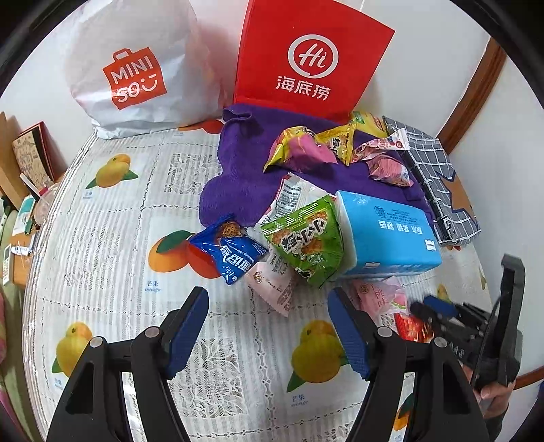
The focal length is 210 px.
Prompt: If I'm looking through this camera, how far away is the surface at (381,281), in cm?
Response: 21.4 cm

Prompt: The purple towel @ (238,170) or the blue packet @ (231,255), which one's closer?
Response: The blue packet

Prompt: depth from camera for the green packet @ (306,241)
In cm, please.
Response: 17.9 cm

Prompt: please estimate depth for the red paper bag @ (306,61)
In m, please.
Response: 0.244 m

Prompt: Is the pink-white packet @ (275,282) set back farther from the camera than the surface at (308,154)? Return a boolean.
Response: False

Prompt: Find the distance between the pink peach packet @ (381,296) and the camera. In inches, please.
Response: 7.6 in

